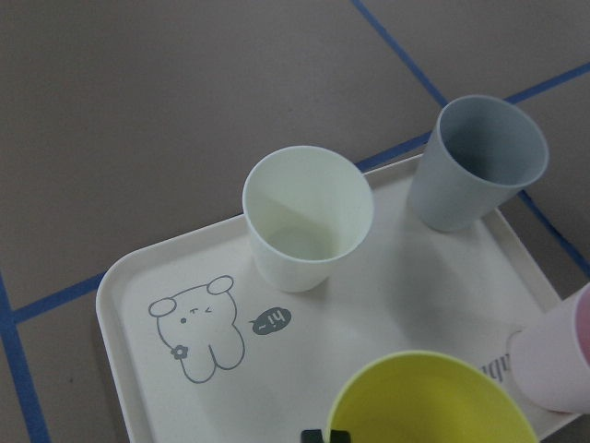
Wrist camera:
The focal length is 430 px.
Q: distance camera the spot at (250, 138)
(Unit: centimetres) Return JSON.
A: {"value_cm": 37.0}
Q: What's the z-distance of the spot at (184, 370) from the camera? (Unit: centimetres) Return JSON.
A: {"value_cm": 27.5}
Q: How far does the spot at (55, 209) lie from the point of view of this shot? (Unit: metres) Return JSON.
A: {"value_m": 0.318}
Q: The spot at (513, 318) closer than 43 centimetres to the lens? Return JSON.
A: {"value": true}
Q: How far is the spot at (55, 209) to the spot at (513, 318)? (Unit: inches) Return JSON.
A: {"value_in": 13.8}
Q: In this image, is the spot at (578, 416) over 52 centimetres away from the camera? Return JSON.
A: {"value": false}
